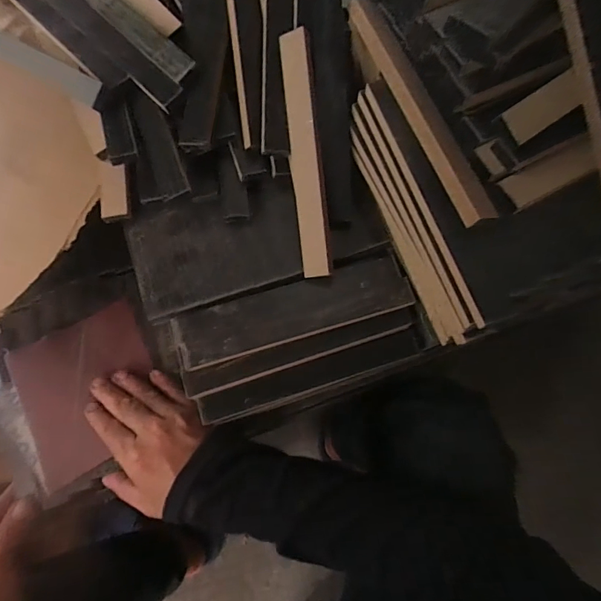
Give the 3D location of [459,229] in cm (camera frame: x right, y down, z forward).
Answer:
(9.0, -4.0, 23.8)

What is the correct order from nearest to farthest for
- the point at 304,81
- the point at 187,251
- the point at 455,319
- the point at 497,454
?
the point at 455,319, the point at 304,81, the point at 187,251, the point at 497,454

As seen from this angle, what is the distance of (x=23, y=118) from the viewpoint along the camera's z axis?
357 mm

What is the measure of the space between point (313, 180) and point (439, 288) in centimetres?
11.7

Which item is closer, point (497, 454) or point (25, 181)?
point (25, 181)

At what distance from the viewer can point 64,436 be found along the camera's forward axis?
35.9 centimetres

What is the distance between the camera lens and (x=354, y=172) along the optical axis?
316 mm

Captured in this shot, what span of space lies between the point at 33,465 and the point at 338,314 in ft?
0.94

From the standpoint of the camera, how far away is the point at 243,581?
0.78 m

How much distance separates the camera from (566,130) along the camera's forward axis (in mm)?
236

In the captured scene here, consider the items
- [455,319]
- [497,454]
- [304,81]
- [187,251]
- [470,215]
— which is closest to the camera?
[470,215]

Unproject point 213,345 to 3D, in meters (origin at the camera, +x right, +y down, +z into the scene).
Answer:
(-0.063, 0.033, 0.307)

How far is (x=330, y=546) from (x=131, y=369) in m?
0.22

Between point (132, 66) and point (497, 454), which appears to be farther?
point (497, 454)

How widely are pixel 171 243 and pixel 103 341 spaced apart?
130 mm

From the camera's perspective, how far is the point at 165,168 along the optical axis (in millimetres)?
334

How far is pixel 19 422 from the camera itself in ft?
1.17

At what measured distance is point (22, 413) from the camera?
35.9 cm

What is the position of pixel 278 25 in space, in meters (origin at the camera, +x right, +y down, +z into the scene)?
(-0.016, -0.201, 0.307)

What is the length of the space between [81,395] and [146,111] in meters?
0.25

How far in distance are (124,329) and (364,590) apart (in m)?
0.33

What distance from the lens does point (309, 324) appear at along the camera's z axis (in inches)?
12.04
